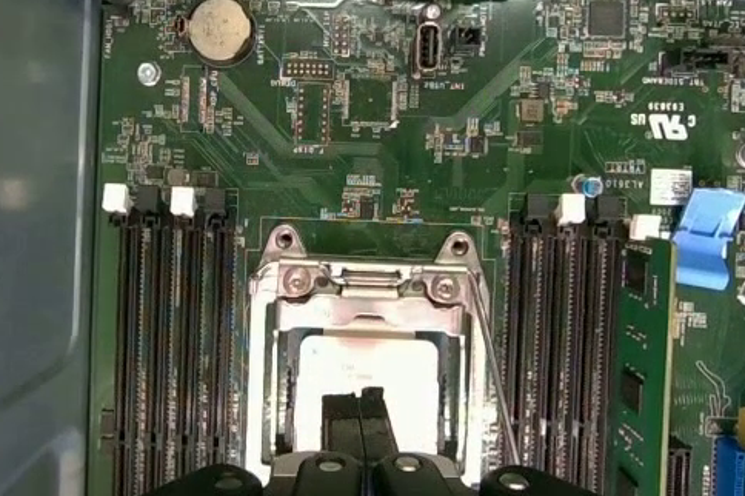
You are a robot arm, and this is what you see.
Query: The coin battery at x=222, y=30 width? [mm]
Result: 21
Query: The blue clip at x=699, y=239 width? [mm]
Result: 17
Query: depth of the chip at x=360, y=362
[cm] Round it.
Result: 19
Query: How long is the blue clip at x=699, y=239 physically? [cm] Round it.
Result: 3
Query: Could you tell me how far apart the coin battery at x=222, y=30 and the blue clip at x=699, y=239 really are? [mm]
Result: 163
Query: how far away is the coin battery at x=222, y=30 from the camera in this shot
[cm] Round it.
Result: 19
